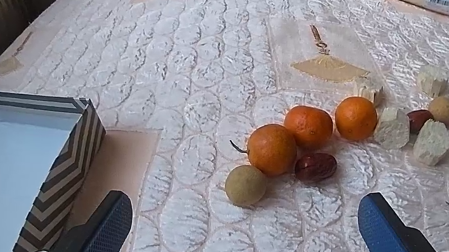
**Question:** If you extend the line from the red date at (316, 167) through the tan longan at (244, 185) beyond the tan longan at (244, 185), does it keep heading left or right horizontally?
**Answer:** Left.

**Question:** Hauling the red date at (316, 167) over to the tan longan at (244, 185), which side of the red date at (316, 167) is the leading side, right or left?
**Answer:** Left.

